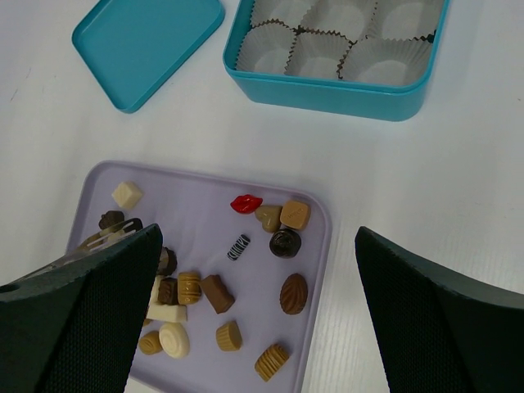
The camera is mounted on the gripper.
Q: With two side-by-side cameras at this spot, which would have the bigger pixel offset between views: the dark brown oval chocolate near (293, 292) or the teal lid near (132, 42)? Answer in JSON.
A: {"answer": "the dark brown oval chocolate"}
Q: If the teal lid near (132, 42) tows the dark brown oval chocolate near (293, 292) behind it, which way is the pair heading in the image, right or left? Answer in JSON.
A: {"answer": "left"}
Q: In a depth map coloured red for near and blue for far, would the teal lid near (132, 42) be redder than the dark brown oval chocolate near (293, 292)? Answer in JSON.
A: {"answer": "no"}
Q: A pointer held at the white paper cup near (377, 61) should indicate the dark brown oval chocolate near (293, 292). Which way in the image does it aim horizontally, right or left? Answer in JSON.
A: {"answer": "left"}
Q: Sweeping your eyes across the image from right to left, which do you reach first, the teal lid near (132, 42) or the white paper cup near (377, 61)? Answer in JSON.
A: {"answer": "the white paper cup"}
